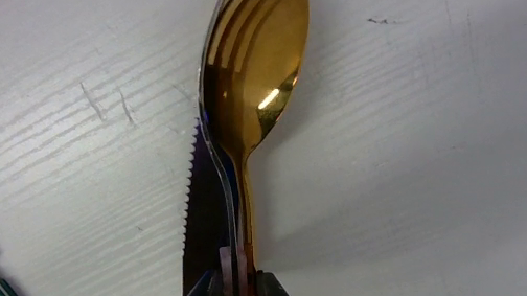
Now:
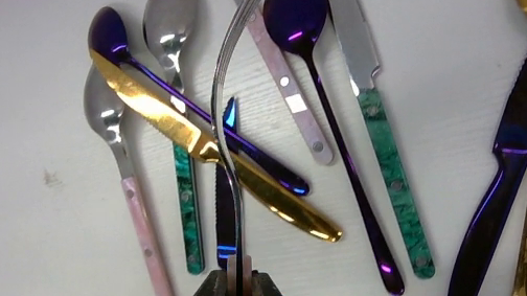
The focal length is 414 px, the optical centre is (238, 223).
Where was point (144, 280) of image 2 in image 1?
out of view
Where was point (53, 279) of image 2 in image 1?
out of view
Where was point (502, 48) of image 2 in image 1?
[133, 207]
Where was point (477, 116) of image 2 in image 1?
[136, 295]
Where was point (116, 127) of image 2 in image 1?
out of view
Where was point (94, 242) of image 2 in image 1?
out of view
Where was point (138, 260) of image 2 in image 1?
out of view
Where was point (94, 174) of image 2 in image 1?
out of view
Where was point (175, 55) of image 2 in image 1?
out of view
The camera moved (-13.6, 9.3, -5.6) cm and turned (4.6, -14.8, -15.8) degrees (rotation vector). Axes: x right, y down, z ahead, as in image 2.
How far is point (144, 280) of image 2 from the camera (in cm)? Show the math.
Same point in image 1: out of view, so can't triangulate
Estimated depth ≈ 32.5 cm
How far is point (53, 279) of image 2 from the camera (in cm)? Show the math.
Same point in image 1: out of view, so can't triangulate
Estimated depth ≈ 36.2 cm
